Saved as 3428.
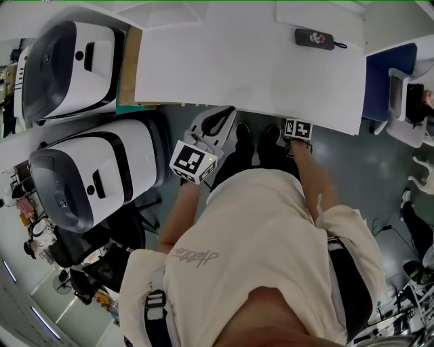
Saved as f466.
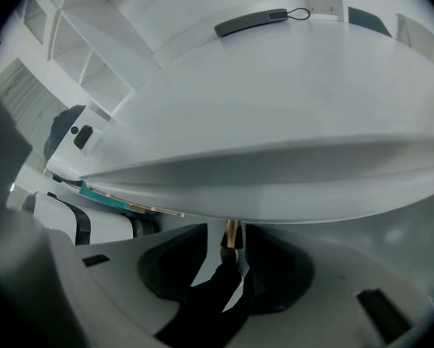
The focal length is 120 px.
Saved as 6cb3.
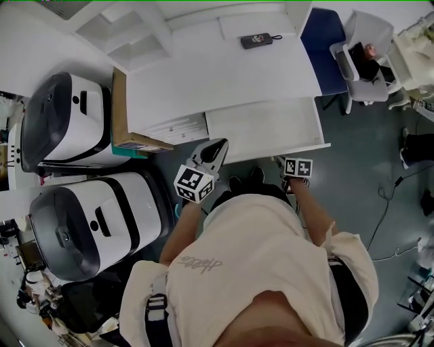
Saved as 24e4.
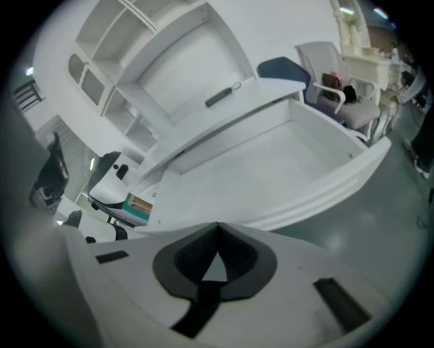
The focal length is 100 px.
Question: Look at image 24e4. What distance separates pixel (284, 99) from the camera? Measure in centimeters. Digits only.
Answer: 24.9

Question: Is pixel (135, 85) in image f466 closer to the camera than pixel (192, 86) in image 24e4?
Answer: yes

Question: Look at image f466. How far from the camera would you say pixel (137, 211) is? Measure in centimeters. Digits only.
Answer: 81.8

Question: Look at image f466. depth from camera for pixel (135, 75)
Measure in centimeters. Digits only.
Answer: 33.3

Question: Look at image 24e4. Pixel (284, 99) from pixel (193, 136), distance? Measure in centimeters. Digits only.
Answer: 32.2

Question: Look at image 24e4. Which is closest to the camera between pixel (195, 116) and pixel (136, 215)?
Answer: pixel (195, 116)

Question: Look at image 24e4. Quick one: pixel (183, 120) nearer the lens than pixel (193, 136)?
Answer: no

